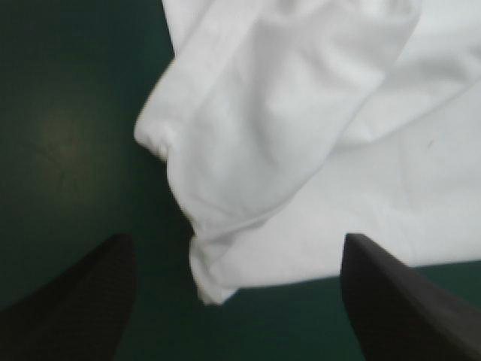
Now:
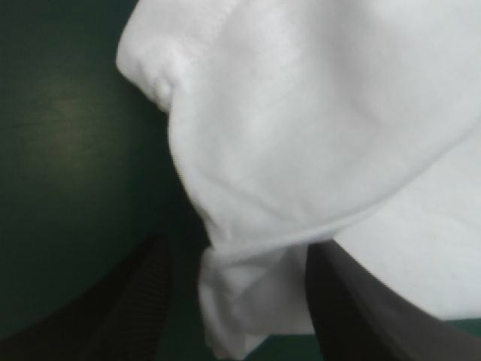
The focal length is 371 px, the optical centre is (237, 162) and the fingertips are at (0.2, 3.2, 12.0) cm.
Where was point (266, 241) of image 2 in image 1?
[224, 229]
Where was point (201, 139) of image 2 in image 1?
[186, 176]
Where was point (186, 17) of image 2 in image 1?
[173, 110]
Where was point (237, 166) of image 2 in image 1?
[207, 190]
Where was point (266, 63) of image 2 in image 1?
[219, 132]
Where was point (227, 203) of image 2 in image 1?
[203, 210]
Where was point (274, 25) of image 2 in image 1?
[223, 112]
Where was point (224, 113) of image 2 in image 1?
[198, 161]
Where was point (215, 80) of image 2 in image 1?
[191, 143]
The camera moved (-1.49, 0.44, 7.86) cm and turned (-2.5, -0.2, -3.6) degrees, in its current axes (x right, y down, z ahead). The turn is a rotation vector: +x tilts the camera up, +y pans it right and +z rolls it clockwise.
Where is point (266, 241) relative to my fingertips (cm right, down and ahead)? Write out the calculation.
Match in image 1: (224, 229)
Lens distortion: small
Corrected for the turn = (224, 229) rotated by (2.5, 0.2, 3.6) degrees = (222, 212)
Disparity in x = 222 - 266 = -44 px
Pixels from centre = 222 - 237 = -15 px
Depth = (focal length * move right - pixels from centre * move ahead) / disparity = (371 * (-1.49) - (-15) * 7.86) / (-44) = (-552.79 - (-117.9)) / (-44) = -434.89 / (-44) = 9.9 cm
Right of the camera = (x - centre x) * depth / focal length = (266 - 237) * 9.9 / 371 = 0.8 cm
Down from the camera = (y - centre y) * depth / focal length = (241 - 162) * 9.9 / 371 = 2.1 cm
Offset = (right, down, depth) - fingertips = (0.8, 2.1, 9.9) - (0.2, 3.2, 12.0) = (0.6, -1.1, -2.1) cm
Between the fingers? maybe
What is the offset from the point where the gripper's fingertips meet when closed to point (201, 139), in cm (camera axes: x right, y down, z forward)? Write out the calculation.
Match in image 1: (186, 176)
Lens distortion: small
Corrected for the turn = (186, 176) rotated by (2.5, 0.2, 3.6) degrees = (187, 157)
Disparity in y = 157 - 139 = 18 px
Pixels from centre = 157 - 162 = -5 px
Depth = (focal length * move down - pixels from centre * move ahead) / disparity = (371 * 0.44 - (-5) * 7.86) / 18 = (163.24 - (-39.3)) / 18 = 202.54 / 18 = 11.3 cm
Right of the camera = (x - centre x) * depth / focal length = (201 - 237) * 11.3 / 371 = -1.1 cm
Down from the camera = (y - centre y) * depth / focal length = (139 - 162) * 11.3 / 371 = -0.7 cm
Offset = (right, down, depth) - fingertips = (-1.1, -0.7, 11.3) - (0.2, 3.2, 12.0) = (-1.3, -3.9, -0.7) cm
Between the fingers? no
